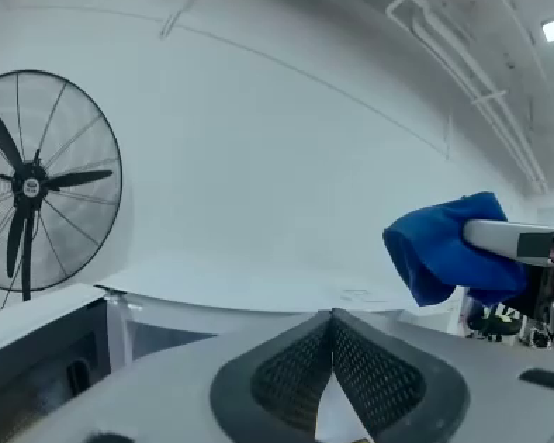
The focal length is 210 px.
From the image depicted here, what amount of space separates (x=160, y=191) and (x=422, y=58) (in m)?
2.642

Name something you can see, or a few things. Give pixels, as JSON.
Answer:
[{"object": "cloth", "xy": [439, 248]}]

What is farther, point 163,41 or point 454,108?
point 454,108

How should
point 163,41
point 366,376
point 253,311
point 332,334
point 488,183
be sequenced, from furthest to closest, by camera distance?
point 488,183, point 163,41, point 253,311, point 332,334, point 366,376

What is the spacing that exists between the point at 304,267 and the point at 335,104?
3.563 ft

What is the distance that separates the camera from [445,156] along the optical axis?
1631 mm

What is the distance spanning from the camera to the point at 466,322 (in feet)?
5.413

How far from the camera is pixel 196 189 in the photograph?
105.6 cm

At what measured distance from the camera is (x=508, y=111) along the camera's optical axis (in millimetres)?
1238

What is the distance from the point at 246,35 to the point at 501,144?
11.777ft

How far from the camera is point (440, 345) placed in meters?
0.061

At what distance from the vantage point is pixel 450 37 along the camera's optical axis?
92.4cm

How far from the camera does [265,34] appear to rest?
1.129 meters

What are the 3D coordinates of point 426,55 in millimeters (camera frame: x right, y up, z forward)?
(1533, 1813, 1534)

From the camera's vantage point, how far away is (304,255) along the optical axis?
1.215m

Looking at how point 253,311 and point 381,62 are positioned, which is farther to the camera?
point 381,62

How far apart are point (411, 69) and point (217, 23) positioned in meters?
1.762

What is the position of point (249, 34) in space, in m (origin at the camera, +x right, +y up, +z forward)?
(-0.234, 1.184, 1.103)
